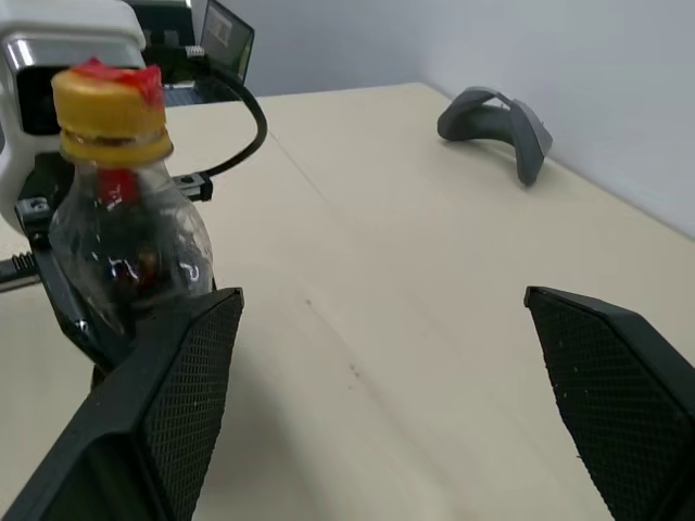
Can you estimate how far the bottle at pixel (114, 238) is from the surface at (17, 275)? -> 3 inches.
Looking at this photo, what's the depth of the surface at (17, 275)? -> 7 inches.
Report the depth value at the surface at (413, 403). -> 12 inches.
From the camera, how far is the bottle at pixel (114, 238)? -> 5 inches.
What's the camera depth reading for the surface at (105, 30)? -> 6 inches.
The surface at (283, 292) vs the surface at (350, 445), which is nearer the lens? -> The surface at (350, 445).
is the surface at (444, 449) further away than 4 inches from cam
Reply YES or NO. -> YES.
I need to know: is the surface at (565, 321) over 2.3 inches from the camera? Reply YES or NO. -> YES.
